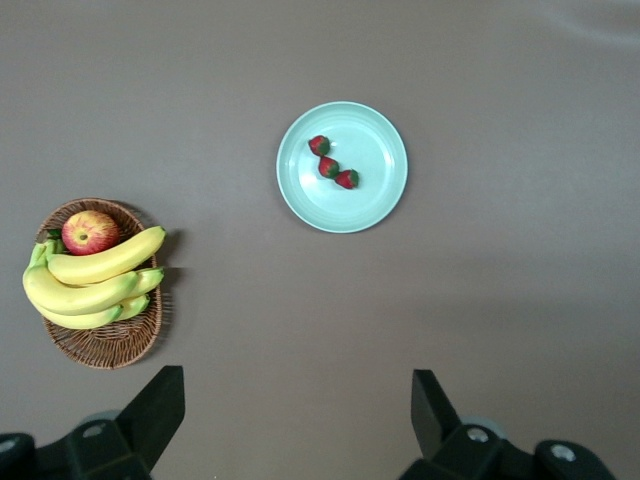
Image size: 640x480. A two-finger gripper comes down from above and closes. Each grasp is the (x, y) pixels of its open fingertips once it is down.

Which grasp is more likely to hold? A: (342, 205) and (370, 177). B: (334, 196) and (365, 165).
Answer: B

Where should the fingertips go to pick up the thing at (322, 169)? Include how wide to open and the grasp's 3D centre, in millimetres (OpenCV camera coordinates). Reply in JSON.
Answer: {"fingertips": [[317, 179], [341, 157]], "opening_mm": 51, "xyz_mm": [10, -119, 608]}

